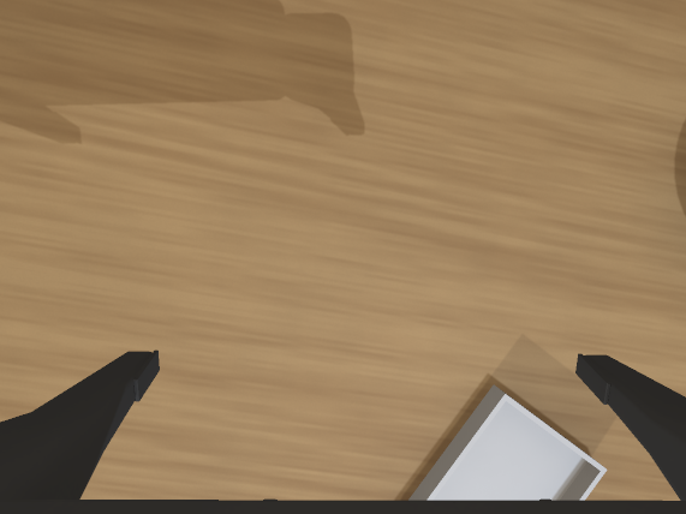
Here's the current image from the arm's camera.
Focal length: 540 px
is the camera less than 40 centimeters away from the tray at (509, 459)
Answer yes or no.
Yes

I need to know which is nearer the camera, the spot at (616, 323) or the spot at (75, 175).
The spot at (75, 175)

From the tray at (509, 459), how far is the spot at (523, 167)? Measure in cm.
14.5 centimeters

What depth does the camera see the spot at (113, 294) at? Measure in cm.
24.3 centimeters

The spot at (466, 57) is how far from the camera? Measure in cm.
25.4 centimeters

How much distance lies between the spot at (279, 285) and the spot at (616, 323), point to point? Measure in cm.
17.2 centimeters

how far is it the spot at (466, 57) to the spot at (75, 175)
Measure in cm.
18.7 centimeters

